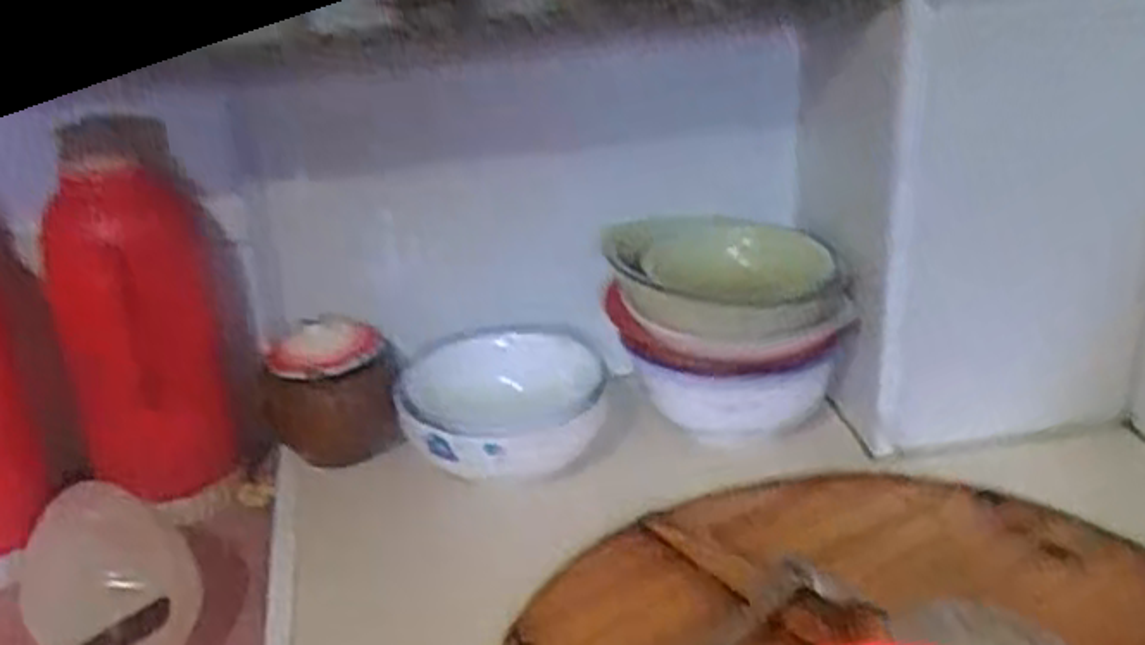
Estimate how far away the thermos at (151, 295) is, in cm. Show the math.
Edges: (86, 115), (187, 524)
Real size parallel to the image plane ≈ 37.6 cm
Apparent size = √((187 - 86)² + (524 - 115)²) = 421 px
Focal length ≈ 1220 px
Depth = focal length × real size / apparent size = 1220 × 37.6 / 421 = 109.0 cm
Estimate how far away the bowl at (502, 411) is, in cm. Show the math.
Edges: (394, 402), (607, 402)
Real size parallel to the image plane ≈ 19.4 cm
Apparent size = 607 - 394 = 213 px
Depth = focal length × real size / apparent size = 1220 × 19.4 / 213 = 111.1 cm
